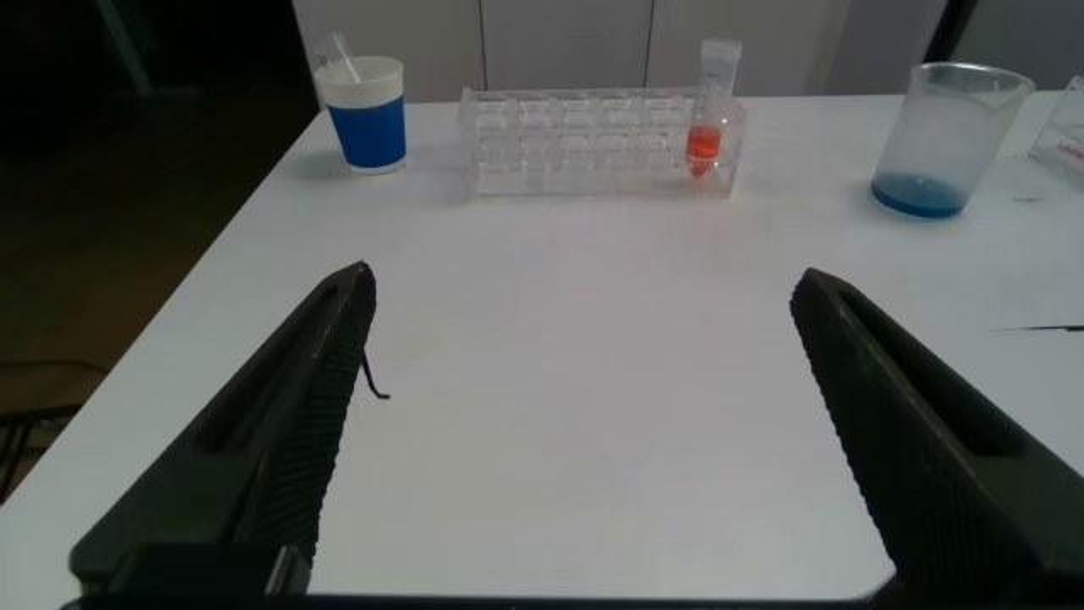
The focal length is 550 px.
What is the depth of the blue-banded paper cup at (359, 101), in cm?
52.6
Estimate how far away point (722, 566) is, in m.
0.24
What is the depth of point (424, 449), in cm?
29.3
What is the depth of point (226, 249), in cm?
43.5
